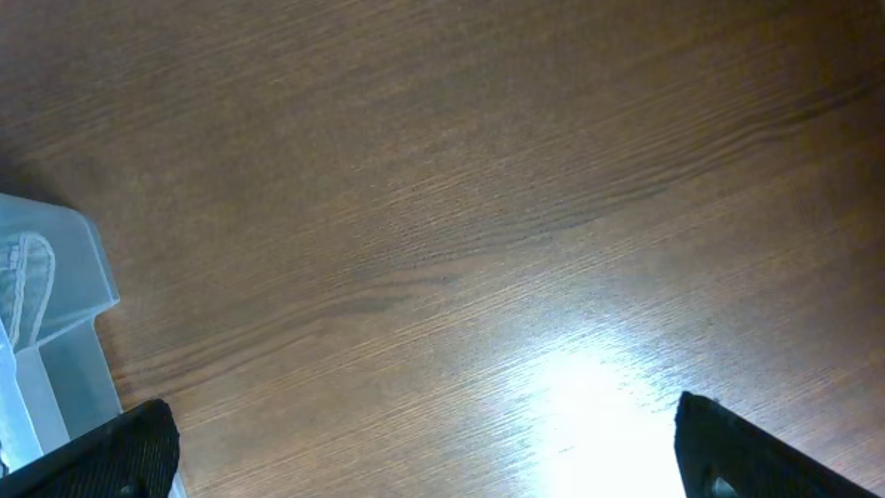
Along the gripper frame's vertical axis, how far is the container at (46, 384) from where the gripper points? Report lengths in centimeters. down: 6.9 cm
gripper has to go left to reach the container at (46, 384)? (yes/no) yes
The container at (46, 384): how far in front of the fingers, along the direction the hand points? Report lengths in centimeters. approx. 9.3 cm
